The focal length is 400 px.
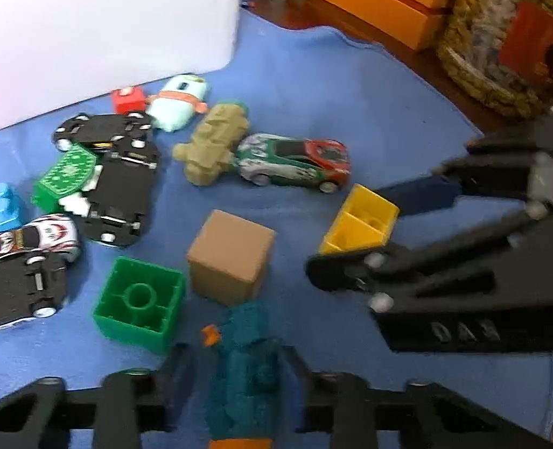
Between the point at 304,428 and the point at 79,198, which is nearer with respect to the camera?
the point at 304,428

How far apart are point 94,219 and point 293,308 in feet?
0.332

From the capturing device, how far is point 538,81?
0.299m

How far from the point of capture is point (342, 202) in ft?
0.728

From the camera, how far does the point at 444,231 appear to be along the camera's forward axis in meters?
0.223

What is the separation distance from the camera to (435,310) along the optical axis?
0.344 ft

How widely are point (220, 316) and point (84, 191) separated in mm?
96

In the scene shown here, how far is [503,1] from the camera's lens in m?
0.273

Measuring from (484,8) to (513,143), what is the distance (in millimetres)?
229

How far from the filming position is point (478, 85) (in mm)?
334

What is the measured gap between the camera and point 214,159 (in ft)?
0.683

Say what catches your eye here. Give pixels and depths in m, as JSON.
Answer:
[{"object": "tan cube", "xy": [232, 255], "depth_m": 0.159}, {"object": "white container", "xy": [82, 5], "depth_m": 0.193}, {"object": "teal toy train", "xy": [244, 383], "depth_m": 0.128}, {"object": "green brick", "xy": [139, 304], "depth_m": 0.154}, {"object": "plastic jar", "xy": [520, 21], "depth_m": 0.270}, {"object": "yellow brick", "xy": [359, 221], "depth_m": 0.180}]

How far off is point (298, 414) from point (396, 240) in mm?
137

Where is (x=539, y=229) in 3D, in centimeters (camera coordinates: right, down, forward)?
(8.1, -0.1, 10.4)

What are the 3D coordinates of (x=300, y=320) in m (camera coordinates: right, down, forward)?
(0.011, 0.042, 0.174)

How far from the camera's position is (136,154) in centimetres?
20.1

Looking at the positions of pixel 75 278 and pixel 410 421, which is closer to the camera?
pixel 410 421

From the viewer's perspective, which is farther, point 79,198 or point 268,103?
point 268,103
